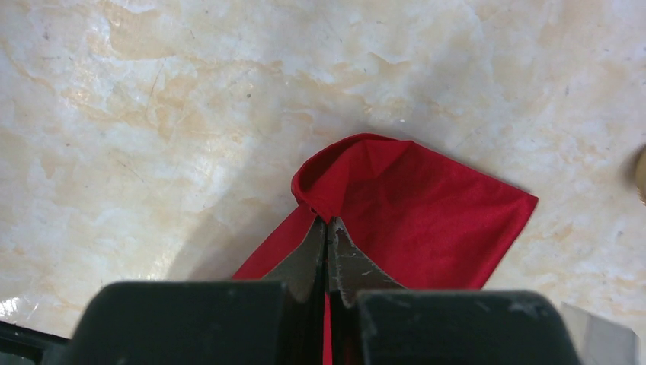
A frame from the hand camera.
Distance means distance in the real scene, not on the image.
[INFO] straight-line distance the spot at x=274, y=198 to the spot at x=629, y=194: 29 centimetres
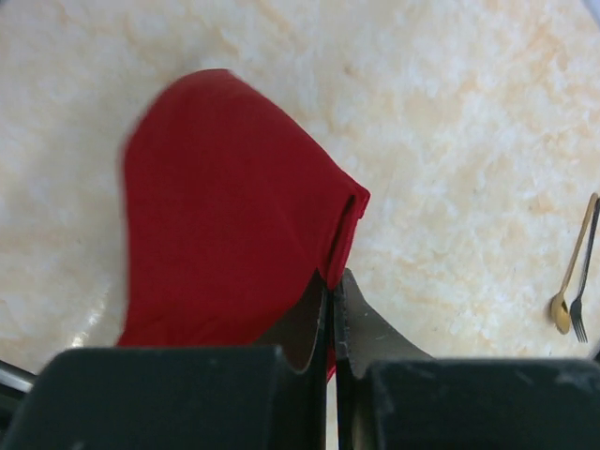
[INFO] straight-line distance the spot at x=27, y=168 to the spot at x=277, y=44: 23 centimetres
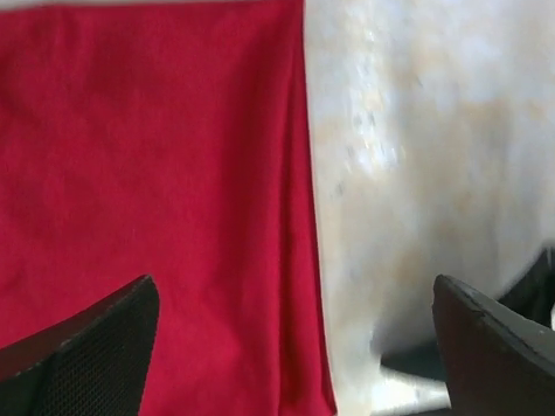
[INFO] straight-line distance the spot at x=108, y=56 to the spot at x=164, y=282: 11 centimetres
